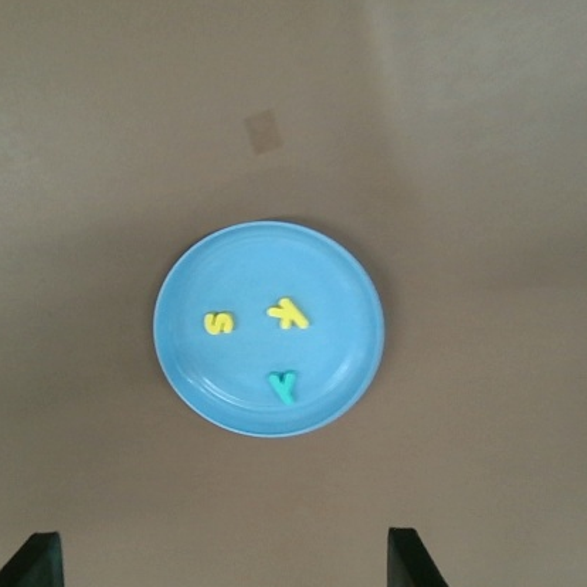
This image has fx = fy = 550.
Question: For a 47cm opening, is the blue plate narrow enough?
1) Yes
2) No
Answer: 1) Yes

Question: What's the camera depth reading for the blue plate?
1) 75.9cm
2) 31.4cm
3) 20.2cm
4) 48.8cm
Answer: 4) 48.8cm

